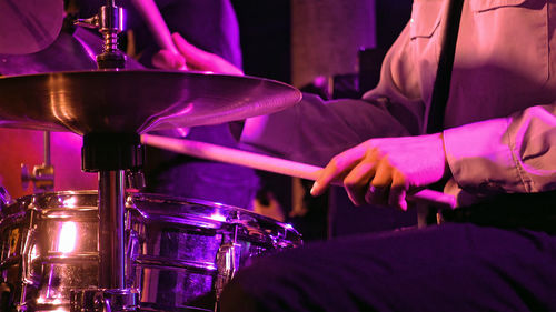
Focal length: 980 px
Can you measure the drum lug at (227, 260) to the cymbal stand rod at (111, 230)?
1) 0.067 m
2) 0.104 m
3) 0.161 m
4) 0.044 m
3

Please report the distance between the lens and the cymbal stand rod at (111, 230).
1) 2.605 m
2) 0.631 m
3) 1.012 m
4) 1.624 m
3

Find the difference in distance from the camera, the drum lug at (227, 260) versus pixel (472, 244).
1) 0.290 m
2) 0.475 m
1

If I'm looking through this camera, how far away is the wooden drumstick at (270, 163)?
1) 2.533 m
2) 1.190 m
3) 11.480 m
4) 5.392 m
2

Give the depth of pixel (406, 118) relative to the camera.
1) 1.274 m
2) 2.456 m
1

